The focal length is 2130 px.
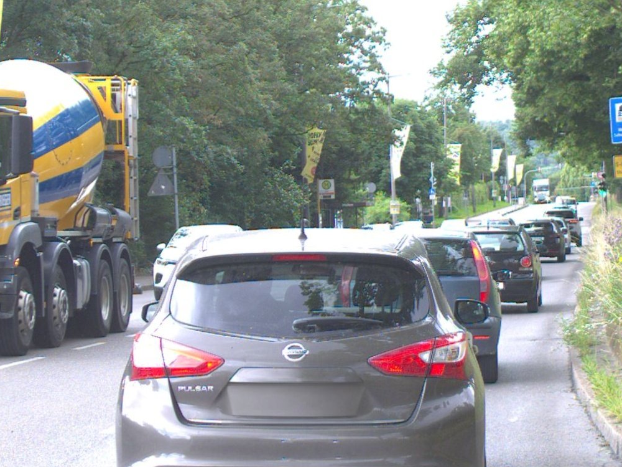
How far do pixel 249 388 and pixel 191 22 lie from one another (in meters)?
52.7

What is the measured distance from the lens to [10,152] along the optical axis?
2506cm

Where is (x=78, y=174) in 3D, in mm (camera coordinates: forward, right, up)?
(27792, -3036, 764)

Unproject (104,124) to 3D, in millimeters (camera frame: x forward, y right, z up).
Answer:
(29007, -2822, 1483)

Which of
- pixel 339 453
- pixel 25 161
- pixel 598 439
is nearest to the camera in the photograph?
pixel 339 453

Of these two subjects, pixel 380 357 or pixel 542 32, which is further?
pixel 542 32

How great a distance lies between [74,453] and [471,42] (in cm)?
5557

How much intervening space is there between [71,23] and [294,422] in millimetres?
45517

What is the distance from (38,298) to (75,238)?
2916 millimetres

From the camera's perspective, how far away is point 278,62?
3123 inches

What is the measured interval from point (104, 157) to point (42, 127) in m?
3.94

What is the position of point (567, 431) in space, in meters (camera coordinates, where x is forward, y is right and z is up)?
(15.93, 1.90, -1.47)

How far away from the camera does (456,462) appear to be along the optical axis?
31.2ft

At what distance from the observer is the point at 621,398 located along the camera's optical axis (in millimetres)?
16676

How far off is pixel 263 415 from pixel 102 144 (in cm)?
1937

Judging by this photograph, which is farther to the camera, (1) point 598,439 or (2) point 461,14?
(2) point 461,14

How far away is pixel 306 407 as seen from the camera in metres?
9.55

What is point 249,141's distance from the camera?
68886mm

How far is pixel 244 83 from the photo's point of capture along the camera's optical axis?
6760 centimetres

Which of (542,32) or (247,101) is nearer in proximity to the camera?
(542,32)

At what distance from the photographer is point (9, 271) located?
24163 millimetres

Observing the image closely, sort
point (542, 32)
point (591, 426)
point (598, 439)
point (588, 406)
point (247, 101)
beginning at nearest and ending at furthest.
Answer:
1. point (598, 439)
2. point (591, 426)
3. point (588, 406)
4. point (542, 32)
5. point (247, 101)

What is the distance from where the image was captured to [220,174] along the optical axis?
238ft
